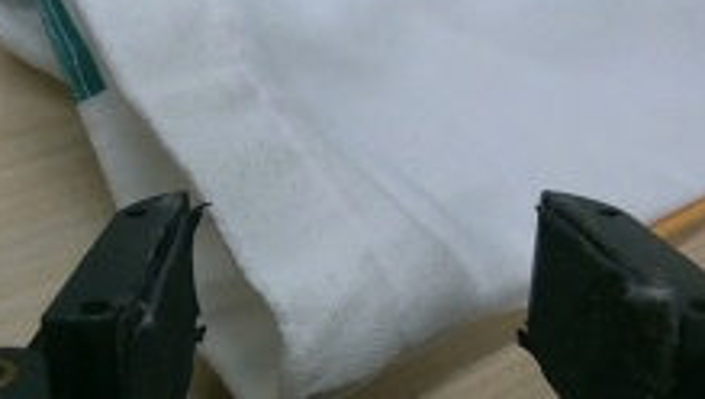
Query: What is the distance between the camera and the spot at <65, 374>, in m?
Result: 0.071 meters.
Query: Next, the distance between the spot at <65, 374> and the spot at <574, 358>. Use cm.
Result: 6.4 centimeters.
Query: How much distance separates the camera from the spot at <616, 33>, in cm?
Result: 22.0 centimeters.
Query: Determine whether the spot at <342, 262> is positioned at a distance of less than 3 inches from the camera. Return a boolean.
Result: False
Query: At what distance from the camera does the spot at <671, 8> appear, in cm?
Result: 23.0 centimeters.
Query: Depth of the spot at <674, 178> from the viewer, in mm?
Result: 200 millimeters.
